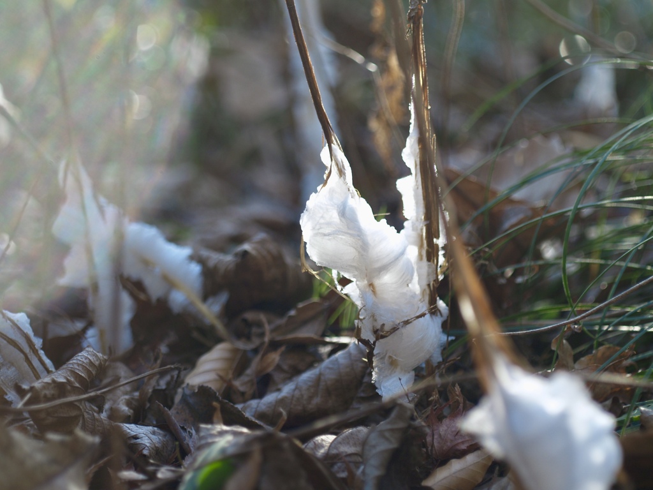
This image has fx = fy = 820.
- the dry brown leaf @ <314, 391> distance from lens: 15 inches.
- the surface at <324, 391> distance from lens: 15 inches.
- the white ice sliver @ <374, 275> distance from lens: 13 inches.
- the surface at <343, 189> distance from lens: 13 inches.
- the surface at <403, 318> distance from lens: 13 inches.
